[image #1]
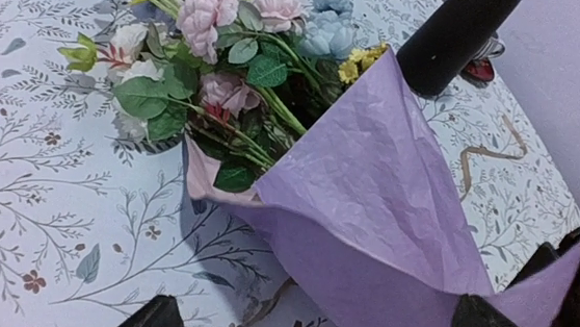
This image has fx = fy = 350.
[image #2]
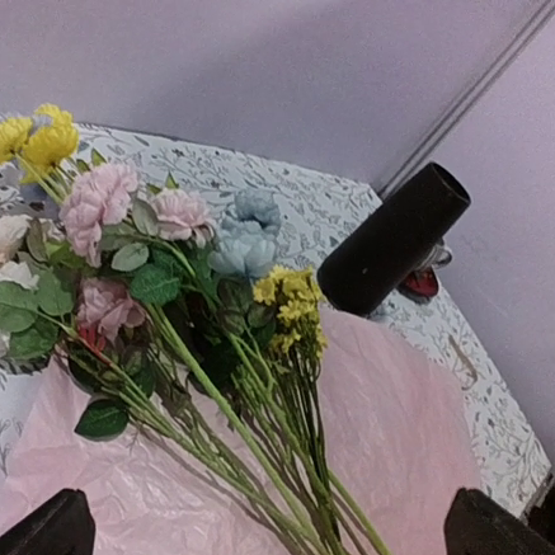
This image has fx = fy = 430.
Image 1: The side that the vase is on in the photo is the right.
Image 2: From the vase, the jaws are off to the left as seen in the photo.
